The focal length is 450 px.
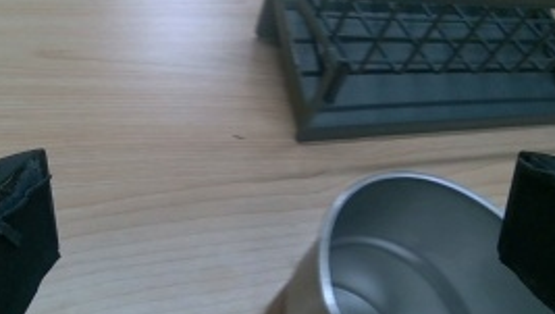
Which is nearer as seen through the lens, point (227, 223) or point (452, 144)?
point (227, 223)

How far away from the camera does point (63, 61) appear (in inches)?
9.83

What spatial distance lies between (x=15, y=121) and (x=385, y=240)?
18.7 centimetres

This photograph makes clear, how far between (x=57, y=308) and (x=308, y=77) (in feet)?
0.576

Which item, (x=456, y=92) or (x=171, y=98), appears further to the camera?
(x=456, y=92)

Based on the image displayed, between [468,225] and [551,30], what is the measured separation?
0.801ft

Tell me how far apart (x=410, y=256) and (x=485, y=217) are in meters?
0.036

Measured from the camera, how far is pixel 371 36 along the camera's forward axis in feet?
0.966

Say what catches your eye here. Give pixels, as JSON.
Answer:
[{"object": "rack", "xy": [456, 42]}]

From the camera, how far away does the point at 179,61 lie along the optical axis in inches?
10.88

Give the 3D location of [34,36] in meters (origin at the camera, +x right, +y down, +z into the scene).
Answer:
(-0.145, -0.072, 0.255)

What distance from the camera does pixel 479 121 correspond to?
30.9 cm

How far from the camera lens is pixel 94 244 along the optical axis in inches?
7.60

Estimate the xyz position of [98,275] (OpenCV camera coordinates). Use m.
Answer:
(-0.077, 0.051, 0.186)

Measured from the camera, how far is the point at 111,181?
8.42 inches

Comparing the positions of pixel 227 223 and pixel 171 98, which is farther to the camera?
pixel 171 98

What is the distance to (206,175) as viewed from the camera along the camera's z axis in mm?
232

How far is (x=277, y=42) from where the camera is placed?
31.2cm
